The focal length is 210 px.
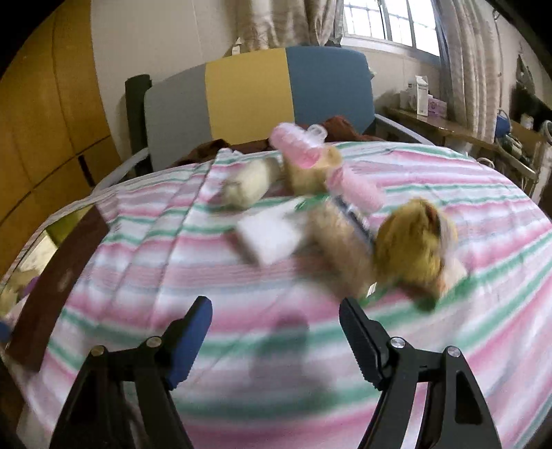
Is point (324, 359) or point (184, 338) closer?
point (184, 338)

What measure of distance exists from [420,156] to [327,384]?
0.449 m

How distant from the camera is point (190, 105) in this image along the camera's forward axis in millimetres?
791

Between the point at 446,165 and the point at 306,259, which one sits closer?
the point at 306,259

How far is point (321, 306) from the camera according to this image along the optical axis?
0.496ft

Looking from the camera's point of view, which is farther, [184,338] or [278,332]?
[278,332]

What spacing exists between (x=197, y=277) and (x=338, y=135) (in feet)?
1.369

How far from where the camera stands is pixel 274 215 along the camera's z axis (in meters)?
0.212

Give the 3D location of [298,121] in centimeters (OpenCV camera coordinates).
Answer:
(10.3, -52.5, 81.3)

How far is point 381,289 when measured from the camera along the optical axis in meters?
0.142

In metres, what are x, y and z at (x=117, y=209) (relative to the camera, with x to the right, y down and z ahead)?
(-0.284, -0.058, 0.305)

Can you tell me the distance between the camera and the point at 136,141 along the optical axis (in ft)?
3.092

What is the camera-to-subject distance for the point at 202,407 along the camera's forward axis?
0.319ft

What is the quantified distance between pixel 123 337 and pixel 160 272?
0.077m

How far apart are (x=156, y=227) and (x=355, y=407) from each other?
0.283m

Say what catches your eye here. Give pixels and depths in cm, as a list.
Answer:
- brown stick (341, 238): 16.7 cm
- cream roll (250, 184): 22.6 cm
- brown plush toy (414, 245): 10.6 cm
- pink bottle (297, 147): 21.9 cm
- white block (268, 235): 19.1 cm

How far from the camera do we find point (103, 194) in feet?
1.420

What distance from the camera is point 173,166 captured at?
0.661 meters
